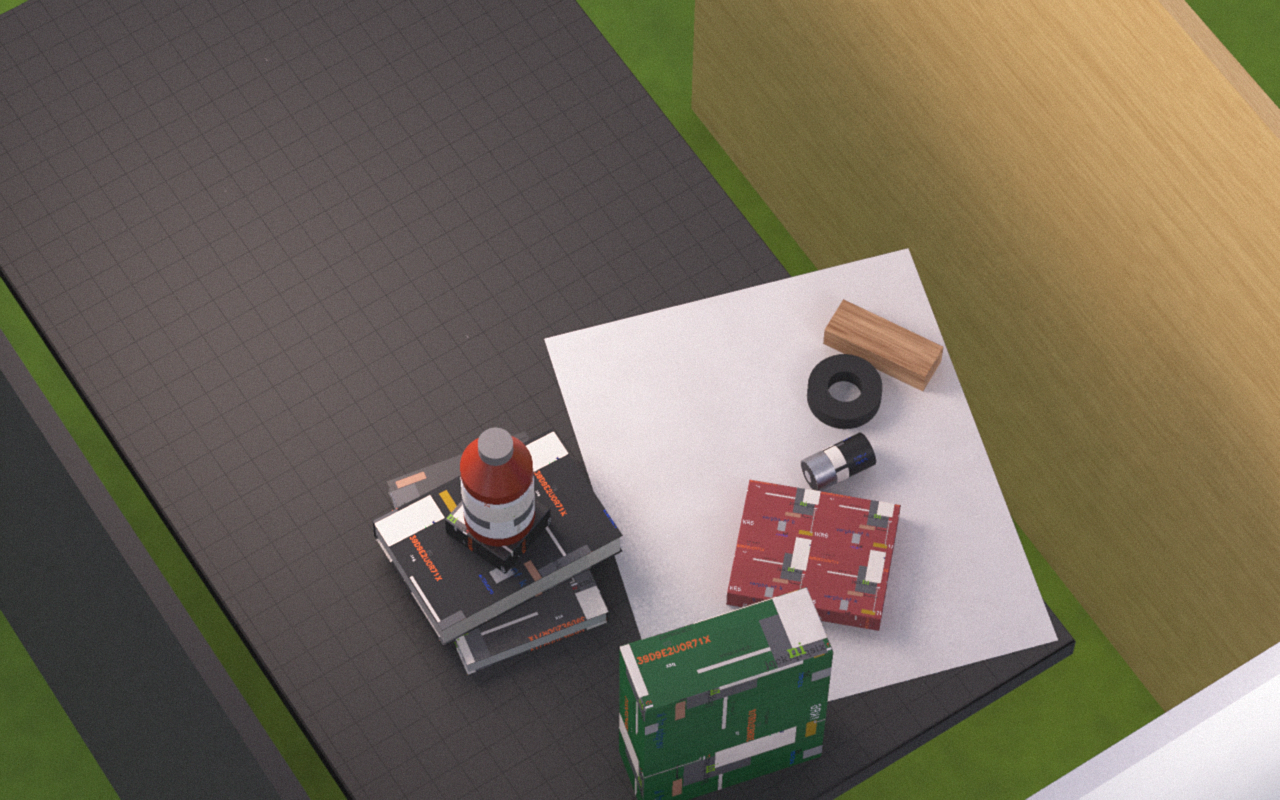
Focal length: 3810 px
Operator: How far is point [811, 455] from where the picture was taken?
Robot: 3.44 m
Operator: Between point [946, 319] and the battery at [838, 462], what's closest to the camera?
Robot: the battery at [838, 462]
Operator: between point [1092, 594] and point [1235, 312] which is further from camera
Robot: point [1092, 594]
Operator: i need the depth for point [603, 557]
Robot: 3.39 m
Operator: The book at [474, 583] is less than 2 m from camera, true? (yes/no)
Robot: no
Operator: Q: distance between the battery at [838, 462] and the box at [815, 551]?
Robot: 0.09 m
